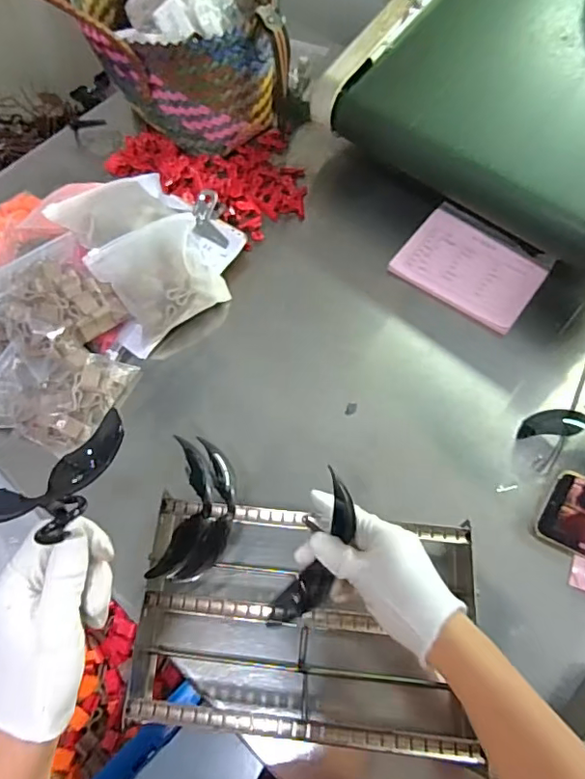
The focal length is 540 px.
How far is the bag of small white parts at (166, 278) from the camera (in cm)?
68.8
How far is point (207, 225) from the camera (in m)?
0.723
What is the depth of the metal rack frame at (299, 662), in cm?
51.2
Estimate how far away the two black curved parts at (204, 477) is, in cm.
52.6
